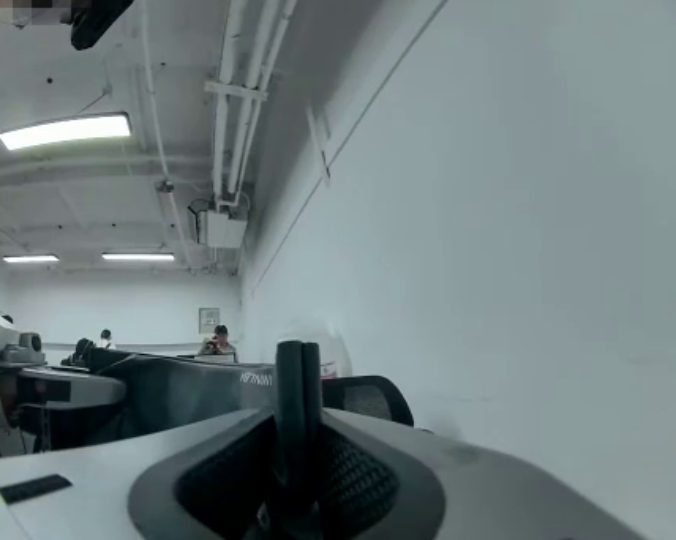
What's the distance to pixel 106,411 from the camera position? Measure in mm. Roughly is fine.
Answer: roughly 125 millimeters
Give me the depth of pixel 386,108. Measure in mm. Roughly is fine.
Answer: roughly 848 millimeters
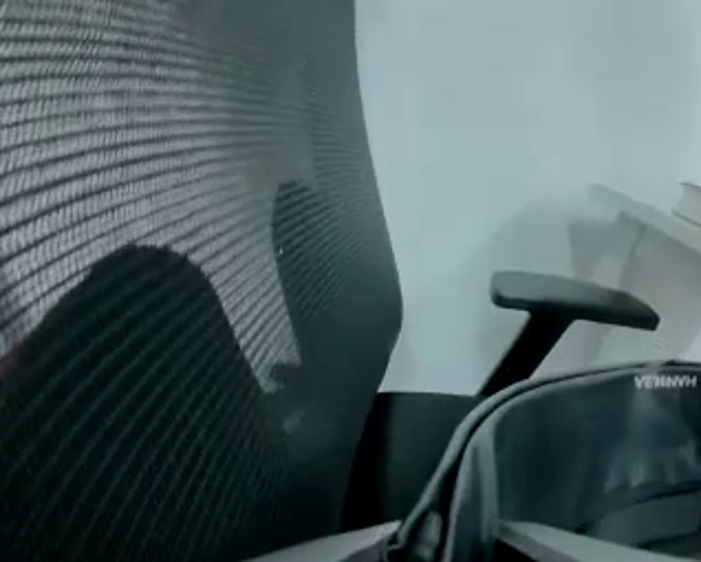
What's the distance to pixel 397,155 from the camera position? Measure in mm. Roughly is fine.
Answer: roughly 445 millimeters
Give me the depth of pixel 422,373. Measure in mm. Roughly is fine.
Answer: roughly 615 millimeters
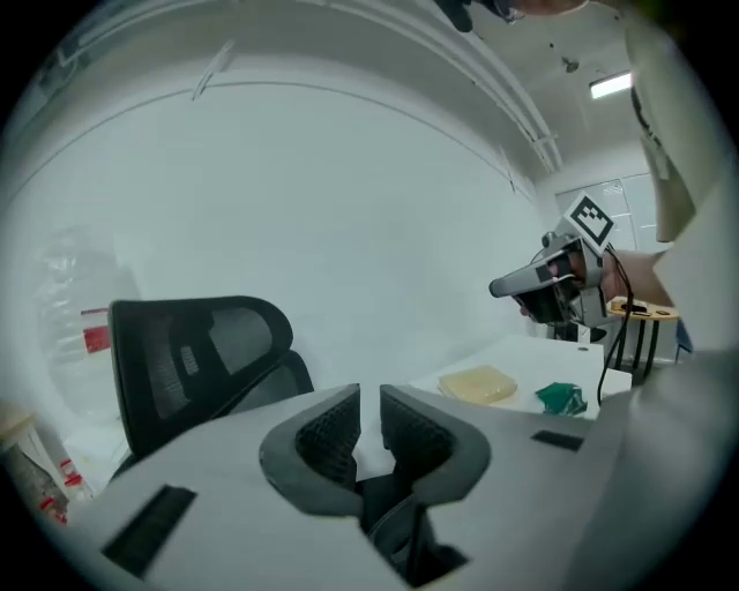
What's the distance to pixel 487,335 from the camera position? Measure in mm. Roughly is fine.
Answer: roughly 965 millimeters
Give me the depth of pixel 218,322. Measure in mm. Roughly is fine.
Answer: roughly 261 millimeters
